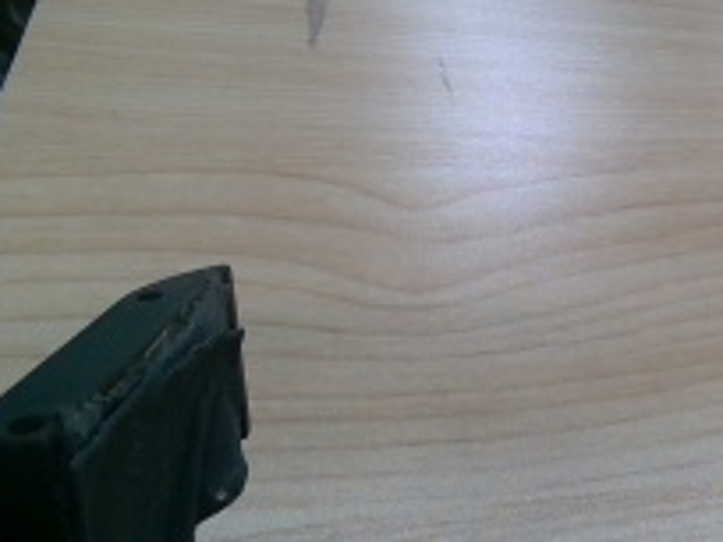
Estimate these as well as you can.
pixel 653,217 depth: 7in
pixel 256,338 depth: 6in
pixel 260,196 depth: 7in
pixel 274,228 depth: 6in
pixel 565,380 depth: 5in
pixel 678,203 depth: 7in
